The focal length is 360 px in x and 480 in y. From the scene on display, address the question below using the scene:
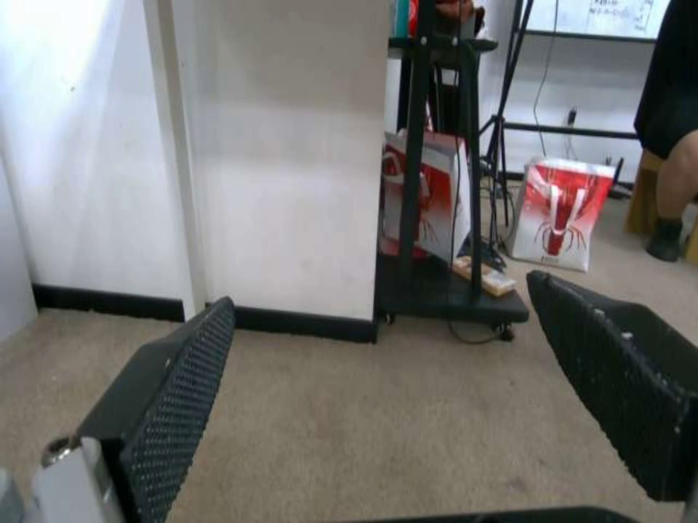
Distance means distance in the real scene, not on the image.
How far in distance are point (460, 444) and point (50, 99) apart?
42.37 inches

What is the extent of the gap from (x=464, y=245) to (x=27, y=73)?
1.201 m

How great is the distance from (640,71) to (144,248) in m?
3.244

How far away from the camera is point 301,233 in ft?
2.835

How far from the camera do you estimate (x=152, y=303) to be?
3.103 feet

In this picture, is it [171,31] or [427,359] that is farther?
[427,359]

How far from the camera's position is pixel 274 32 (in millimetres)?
739

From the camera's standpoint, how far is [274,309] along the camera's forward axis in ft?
3.047

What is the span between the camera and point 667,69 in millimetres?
1573

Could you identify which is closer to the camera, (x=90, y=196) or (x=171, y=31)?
(x=171, y=31)

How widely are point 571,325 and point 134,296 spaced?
106.2cm

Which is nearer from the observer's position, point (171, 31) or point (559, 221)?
point (171, 31)

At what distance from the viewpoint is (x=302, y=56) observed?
2.459ft

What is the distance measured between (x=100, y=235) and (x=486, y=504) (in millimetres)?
995

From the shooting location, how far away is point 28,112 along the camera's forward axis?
0.820 meters

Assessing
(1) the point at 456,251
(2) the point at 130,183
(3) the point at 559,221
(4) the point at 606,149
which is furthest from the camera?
(4) the point at 606,149

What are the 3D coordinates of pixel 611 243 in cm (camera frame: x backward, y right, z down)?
(-170.4, 126.2, -9.1)

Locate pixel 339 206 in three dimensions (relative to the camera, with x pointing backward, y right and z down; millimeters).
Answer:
(-840, -25, -109)

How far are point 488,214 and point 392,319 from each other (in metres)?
1.106

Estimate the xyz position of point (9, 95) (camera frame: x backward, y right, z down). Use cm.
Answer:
(-81.1, -79.6, -30.3)

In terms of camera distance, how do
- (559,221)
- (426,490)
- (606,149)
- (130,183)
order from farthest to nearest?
(606,149), (559,221), (130,183), (426,490)

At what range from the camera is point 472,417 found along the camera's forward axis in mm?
754

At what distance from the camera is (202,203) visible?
856mm
